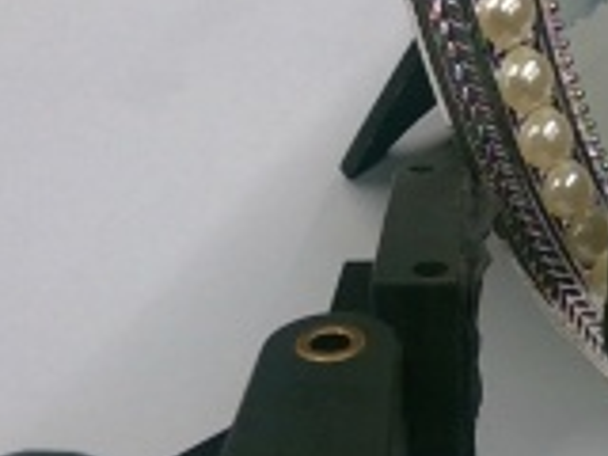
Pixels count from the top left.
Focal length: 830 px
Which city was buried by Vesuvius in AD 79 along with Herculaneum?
Pompeii was buried along with Herculaneum.

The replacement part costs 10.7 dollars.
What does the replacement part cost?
10.7 dollars.

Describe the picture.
Dark gripper parts stand over a pale surface, next to a curved, ornate border decorated with pearl-like beads.

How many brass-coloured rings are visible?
There is one brass-coloured ring.

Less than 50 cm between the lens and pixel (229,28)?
Yes

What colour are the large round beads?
Cream or pearly white.

